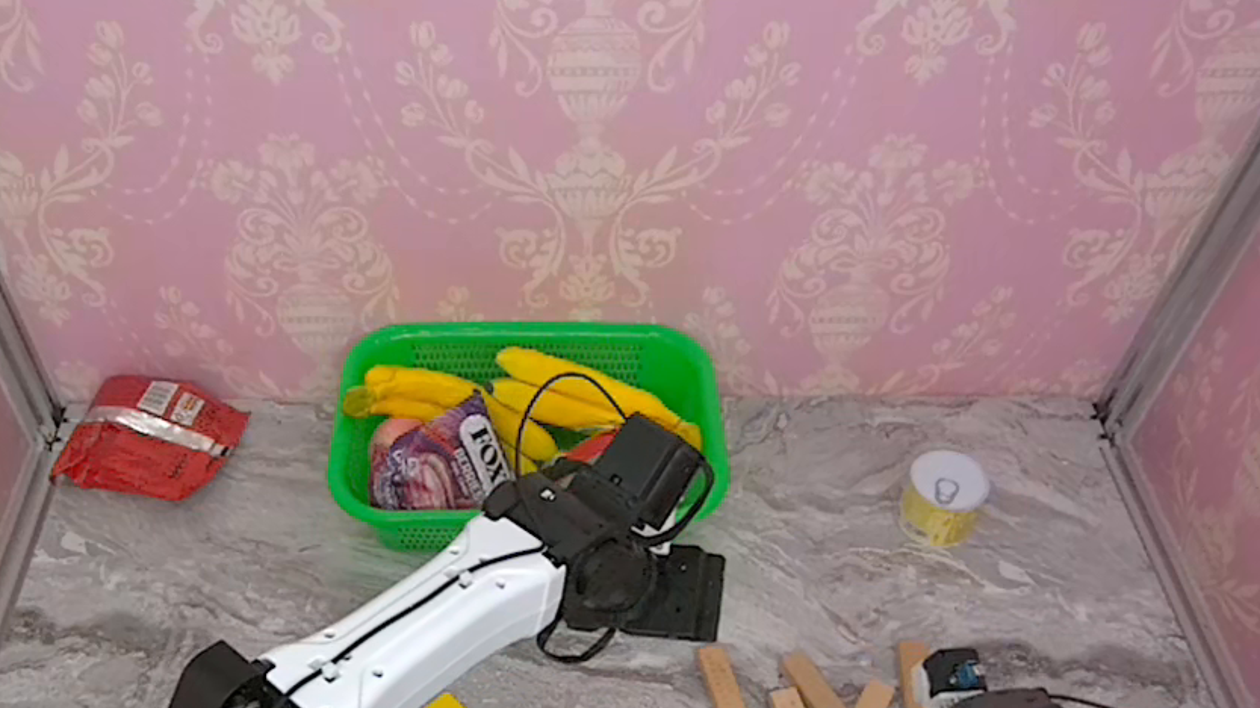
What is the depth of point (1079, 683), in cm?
101.8
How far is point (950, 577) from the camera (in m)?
1.090
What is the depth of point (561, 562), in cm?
63.2
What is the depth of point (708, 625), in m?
0.811
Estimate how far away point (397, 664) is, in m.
0.558
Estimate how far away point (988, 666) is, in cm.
103.0
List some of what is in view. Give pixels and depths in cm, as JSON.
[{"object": "wooden block right two", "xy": [820, 698], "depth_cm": 99.5}]
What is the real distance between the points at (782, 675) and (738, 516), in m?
0.191
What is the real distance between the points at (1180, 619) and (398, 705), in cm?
85.9
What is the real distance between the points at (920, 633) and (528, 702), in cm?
37.5
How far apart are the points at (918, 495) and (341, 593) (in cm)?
56.7
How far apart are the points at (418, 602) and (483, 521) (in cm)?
7.9
